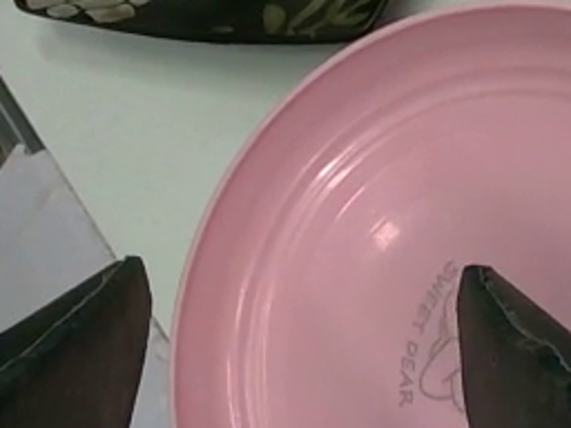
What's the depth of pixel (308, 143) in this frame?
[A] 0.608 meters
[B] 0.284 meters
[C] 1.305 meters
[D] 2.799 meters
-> B
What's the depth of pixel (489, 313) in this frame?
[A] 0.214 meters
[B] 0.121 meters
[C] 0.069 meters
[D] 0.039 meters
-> B
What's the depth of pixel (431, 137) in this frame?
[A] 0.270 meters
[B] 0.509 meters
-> A
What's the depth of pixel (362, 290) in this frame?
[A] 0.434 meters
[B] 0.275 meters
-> B
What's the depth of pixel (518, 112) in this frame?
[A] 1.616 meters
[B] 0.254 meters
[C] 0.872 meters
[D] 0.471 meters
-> B
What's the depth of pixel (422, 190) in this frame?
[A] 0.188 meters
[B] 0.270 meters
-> B
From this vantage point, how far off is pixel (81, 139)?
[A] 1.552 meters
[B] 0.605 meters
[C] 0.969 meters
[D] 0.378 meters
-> D
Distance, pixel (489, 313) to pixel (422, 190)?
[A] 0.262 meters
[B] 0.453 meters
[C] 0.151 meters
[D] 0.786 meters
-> C
